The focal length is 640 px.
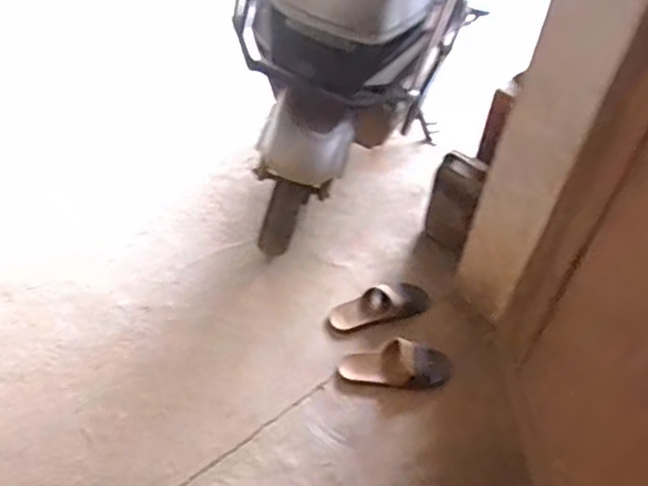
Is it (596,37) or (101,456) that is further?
(101,456)

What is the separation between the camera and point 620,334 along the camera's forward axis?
1.013 meters

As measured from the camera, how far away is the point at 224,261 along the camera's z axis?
1667 millimetres

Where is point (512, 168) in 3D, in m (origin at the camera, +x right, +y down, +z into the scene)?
(0.382, -0.152, 1.299)

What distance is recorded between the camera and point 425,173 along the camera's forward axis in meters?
1.828

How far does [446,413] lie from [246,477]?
469 mm

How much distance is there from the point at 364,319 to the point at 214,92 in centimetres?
85.4

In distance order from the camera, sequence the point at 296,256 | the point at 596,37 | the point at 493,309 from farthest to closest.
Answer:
the point at 296,256, the point at 493,309, the point at 596,37

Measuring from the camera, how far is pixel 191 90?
6.346 ft

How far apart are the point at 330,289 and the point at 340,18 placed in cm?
63.9

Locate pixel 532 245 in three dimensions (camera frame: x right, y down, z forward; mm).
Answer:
(442, 6, 1358)

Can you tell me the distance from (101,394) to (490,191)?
0.954 meters

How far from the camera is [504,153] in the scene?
129.7 centimetres

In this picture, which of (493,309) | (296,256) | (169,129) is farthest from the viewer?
(169,129)

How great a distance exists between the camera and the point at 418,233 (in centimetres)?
173.3

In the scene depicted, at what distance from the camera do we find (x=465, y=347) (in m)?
1.584

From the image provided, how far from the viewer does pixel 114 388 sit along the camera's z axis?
140.3 centimetres

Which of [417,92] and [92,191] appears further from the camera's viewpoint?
[92,191]

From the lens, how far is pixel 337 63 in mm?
1355

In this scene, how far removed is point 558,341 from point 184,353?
0.805 metres

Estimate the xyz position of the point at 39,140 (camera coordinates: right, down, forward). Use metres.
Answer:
(-0.816, -0.294, 1.831)

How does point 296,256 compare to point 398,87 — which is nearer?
point 398,87

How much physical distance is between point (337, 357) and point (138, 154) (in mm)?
858
